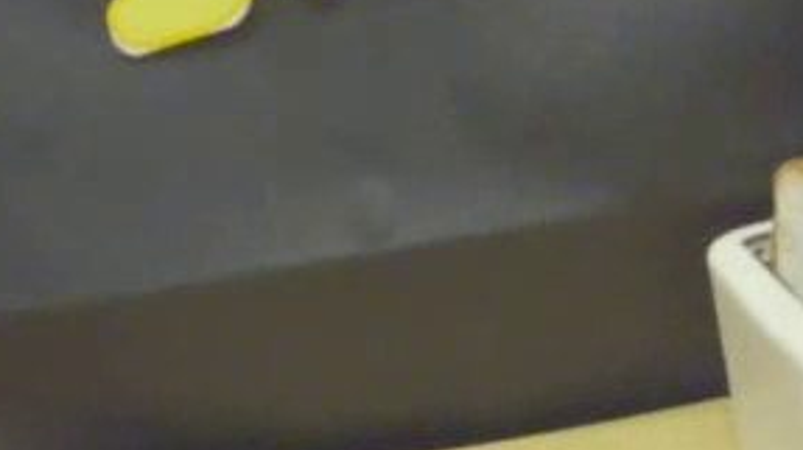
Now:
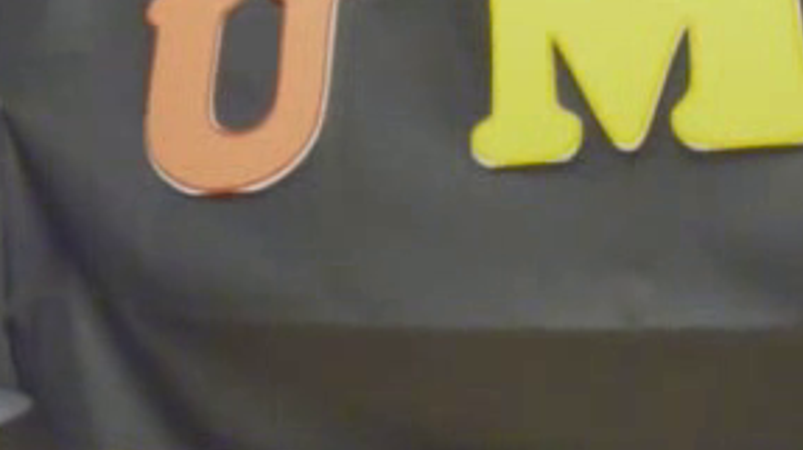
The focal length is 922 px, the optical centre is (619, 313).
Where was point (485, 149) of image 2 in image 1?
[128, 31]
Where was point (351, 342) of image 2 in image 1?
[37, 324]
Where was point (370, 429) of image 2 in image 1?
[97, 426]
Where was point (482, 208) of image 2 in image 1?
[144, 115]
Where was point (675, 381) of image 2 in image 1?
[458, 305]
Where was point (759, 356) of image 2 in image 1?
[563, 250]
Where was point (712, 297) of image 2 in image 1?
[483, 183]
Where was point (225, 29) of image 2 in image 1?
out of view
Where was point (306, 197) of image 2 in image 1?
out of view
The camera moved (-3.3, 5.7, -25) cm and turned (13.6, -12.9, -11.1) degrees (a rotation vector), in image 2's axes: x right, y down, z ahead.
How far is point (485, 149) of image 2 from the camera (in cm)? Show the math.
In image 1: (128, 31)
Lens distortion: too large to triangulate
Estimated depth ≈ 88.1 cm
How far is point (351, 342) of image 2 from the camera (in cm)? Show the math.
In image 1: (37, 324)
Lens distortion: too large to triangulate
Estimated depth ≈ 93.8 cm
